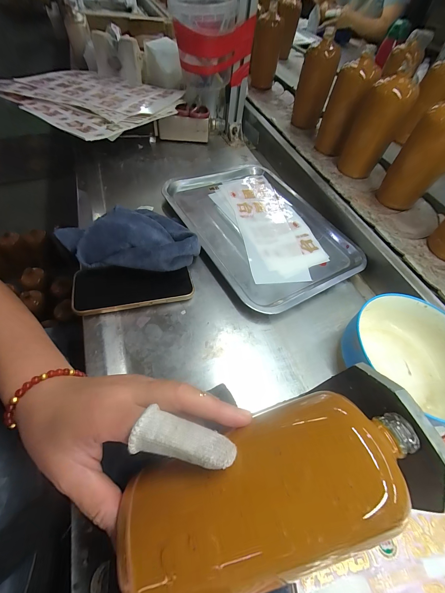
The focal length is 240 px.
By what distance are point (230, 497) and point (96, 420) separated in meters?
0.09

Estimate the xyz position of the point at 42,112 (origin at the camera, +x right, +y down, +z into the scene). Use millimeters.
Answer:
(-359, -367, 485)

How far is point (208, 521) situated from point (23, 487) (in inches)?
8.33

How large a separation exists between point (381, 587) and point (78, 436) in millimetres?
281

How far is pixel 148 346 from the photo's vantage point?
0.31 meters

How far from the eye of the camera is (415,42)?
0.66 m

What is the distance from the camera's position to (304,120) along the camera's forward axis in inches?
27.98

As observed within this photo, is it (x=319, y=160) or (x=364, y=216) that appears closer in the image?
(x=364, y=216)

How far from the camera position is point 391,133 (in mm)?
506

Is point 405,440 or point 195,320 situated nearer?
point 405,440

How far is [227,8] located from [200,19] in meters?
0.06

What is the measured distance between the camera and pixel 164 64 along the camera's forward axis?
0.62 meters

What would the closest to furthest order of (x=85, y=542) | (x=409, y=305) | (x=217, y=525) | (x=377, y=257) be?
(x=217, y=525), (x=85, y=542), (x=409, y=305), (x=377, y=257)

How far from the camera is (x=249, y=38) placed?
557mm

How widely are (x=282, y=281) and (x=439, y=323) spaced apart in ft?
0.71

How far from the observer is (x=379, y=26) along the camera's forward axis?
5.087 feet

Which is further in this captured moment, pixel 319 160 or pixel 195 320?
pixel 319 160

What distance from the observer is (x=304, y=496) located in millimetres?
128

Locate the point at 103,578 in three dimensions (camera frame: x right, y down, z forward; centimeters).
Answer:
(-9.2, 21.7, 18.7)

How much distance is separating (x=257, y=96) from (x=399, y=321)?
0.94 meters

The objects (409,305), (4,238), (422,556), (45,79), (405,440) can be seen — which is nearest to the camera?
(405,440)

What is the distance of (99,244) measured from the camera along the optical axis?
0.33 m

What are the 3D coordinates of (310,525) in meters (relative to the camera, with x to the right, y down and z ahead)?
(0.045, 0.116, 0.123)
